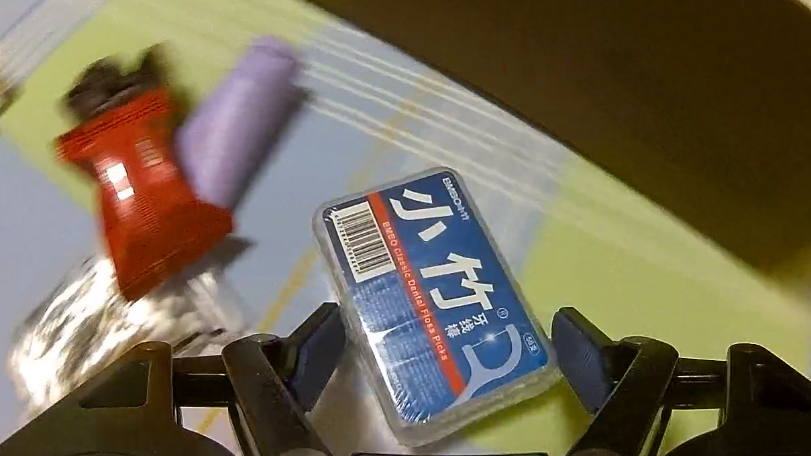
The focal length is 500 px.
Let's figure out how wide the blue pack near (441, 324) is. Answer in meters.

0.045

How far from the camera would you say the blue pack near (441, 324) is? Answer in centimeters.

12.7

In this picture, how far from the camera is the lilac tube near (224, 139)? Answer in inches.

6.9

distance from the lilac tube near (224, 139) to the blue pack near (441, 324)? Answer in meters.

0.109

